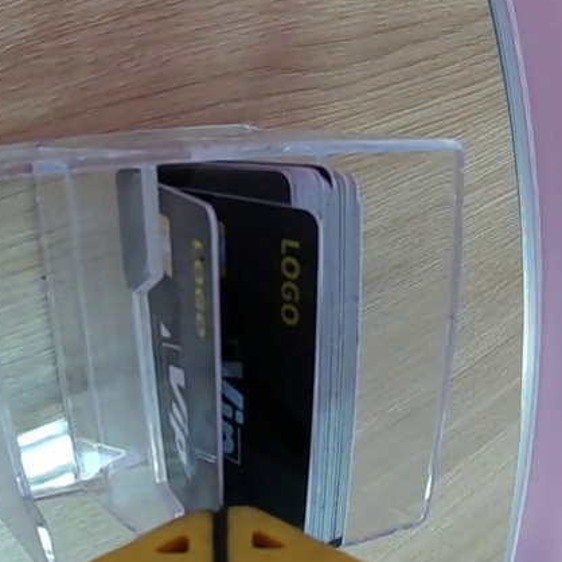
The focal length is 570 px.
Quick one: lateral offset from the jaws to the cards at (283, 340) (m)? Answer in JSON. Positive means right. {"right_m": 0.009}
find the forward offset of the cards at (283, 340) from the fingertips along the approach axis
Report lengths in m. Answer in JSON. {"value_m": 0.017}
